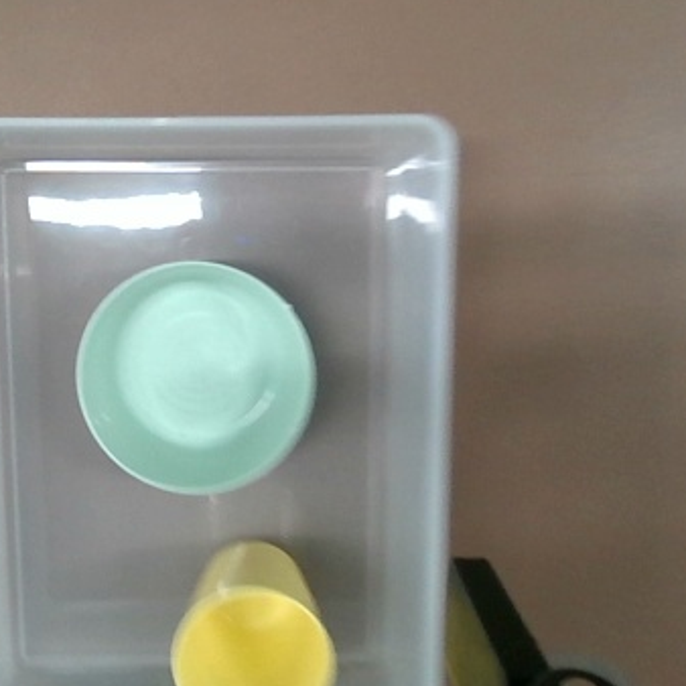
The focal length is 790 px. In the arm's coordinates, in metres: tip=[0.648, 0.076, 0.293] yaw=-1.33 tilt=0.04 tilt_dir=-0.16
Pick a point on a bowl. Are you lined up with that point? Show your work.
Bowl: pixel (195, 376)
Spot straight below the gripper: (244, 385)
Error right in the image ≈ -0.028 m
Error up in the image ≈ 0.006 m
Image right, in the arm's axes = (cos(yaw), sin(yaw)) = (cos(-1.33), sin(-1.33)) = (0.238, -0.971)
Image up, in the arm's axes = (-sin(yaw), cos(yaw)) = (0.971, 0.238)
Move = error right × image right + error up × image up = -0.028 × (0.238, -0.971) + 0.006 × (0.971, 0.238) = (-0.001, 0.029) m
Goal = tip + move = (0.648, 0.076) + (-0.001, 0.029) = (0.647, 0.105) m
Distance to move = √((-0.001)² + 0.029²) = 0.029 m
Lined up (within 0.02 m)? 0.029 ≥ 0.02, so no
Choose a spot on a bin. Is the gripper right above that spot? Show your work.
Bin: pixel (171, 132)
Spot straight below the gripper: (244, 385)
Error right in the image ≈ -0.030 m
Error up in the image ≈ 0.131 m
Image right, in the arm's axes = (cos(yaw), sin(yaw)) = (cos(-1.33), sin(-1.33)) = (0.238, -0.971)
Image up, in the arm's axes = (-sin(yaw), cos(yaw)) = (0.971, 0.238)
Move = error right × image right + error up × image up = -0.030 × (0.238, -0.971) + 0.131 × (0.971, 0.238) = (0.120, 0.060) m
Goal = tip + move = (0.648, 0.076) + (0.120, 0.060) = (0.768, 0.136) m
Distance to move = √(0.120² + 0.060²) = 0.134 m
Lined up (within 0.02 m)? 0.134 ≥ 0.02, so no
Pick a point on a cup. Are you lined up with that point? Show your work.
Cup: pixel (252, 650)
Spot straight below the gripper: (244, 385)
Error right in the image ≈ 0.003 m
Error up in the image ≈ -0.139 m
Image right, in the arm's axes = (cos(yaw), sin(yaw)) = (cos(-1.33), sin(-1.33)) = (0.238, -0.971)
Image up, in the arm's axes = (-sin(yaw), cos(yaw)) = (0.971, 0.238)
Move = error right × image right + error up × image up = 0.003 × (0.238, -0.971) + (-0.139) × (0.971, 0.238) = (-0.134, -0.036) m
Goal = tip + move = (0.648, 0.076) + (-0.134, -0.036) = (0.514, 0.040) m
Distance to move = √((-0.134)² + (-0.036)²) = 0.139 m
Lined up (within 0.02 m)? 0.139 ≥ 0.02, so no
